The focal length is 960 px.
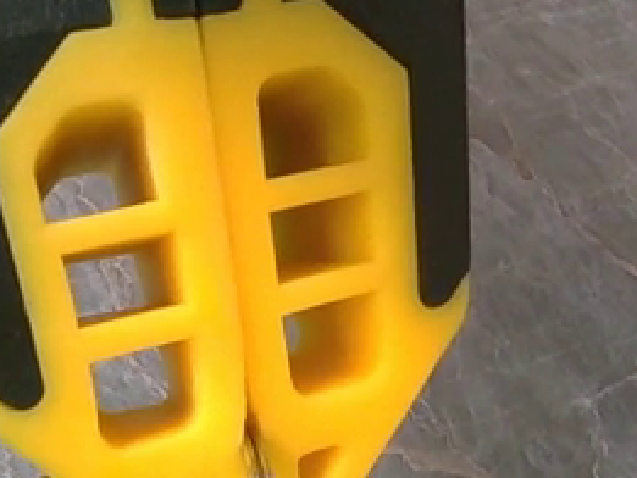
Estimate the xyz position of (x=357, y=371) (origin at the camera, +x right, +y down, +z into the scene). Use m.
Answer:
(0.004, 0.015, 0.105)

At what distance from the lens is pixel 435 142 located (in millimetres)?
99

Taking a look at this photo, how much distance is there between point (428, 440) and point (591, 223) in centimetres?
10.0

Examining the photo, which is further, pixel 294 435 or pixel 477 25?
pixel 477 25

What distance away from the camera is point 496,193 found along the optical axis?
0.331 metres

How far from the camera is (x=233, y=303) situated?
0.095 metres

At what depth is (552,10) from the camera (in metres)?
0.385

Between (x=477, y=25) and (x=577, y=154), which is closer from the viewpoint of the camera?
(x=577, y=154)

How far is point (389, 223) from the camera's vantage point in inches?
3.90

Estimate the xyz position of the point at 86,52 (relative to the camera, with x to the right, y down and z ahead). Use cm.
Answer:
(-2.1, -1.7, 8.4)

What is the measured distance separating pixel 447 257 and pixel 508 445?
190 millimetres

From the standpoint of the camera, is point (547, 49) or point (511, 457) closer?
point (511, 457)

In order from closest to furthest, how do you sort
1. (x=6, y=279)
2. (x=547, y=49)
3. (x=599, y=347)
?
(x=6, y=279) < (x=599, y=347) < (x=547, y=49)

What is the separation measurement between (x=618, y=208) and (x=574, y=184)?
17mm

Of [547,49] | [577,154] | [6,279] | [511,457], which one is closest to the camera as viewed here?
[6,279]

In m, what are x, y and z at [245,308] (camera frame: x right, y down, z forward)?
(-0.007, 0.007, 0.097)

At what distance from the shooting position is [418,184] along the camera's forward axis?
0.099 meters

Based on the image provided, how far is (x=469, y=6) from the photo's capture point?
384 millimetres

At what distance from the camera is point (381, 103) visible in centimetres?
9.5

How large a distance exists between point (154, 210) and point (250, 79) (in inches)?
0.60

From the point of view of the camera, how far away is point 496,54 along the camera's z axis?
369 mm

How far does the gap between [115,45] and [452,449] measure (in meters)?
0.216
